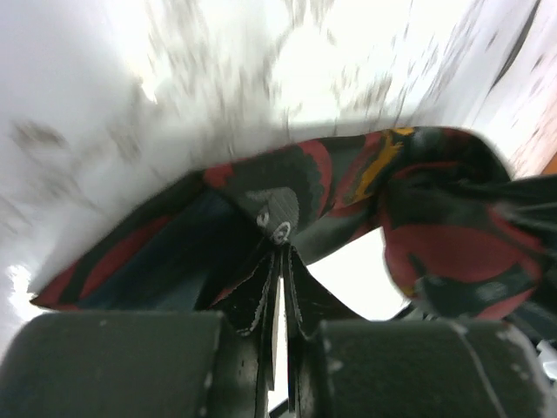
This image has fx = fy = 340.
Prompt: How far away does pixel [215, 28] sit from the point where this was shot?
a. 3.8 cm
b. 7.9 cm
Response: b. 7.9 cm

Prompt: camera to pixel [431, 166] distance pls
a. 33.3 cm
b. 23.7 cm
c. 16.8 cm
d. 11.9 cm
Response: c. 16.8 cm

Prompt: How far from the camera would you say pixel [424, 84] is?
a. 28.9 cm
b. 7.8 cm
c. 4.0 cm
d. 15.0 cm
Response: d. 15.0 cm

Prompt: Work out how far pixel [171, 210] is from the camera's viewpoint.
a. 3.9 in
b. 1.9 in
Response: a. 3.9 in

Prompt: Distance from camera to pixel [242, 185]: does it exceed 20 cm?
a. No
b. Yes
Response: a. No

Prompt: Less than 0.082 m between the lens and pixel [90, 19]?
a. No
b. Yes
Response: b. Yes

